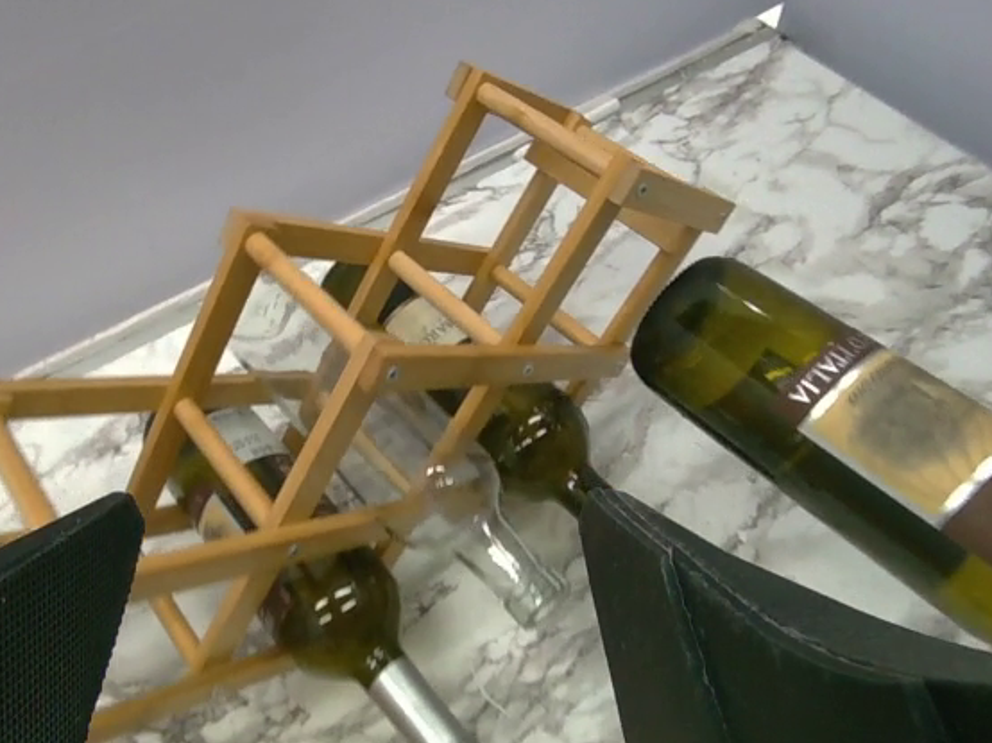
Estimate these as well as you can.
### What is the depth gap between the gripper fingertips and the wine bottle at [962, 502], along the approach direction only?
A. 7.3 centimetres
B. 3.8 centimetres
A

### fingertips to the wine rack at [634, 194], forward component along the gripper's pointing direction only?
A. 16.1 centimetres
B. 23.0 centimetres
B

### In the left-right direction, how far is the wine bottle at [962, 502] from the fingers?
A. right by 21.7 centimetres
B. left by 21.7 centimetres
A

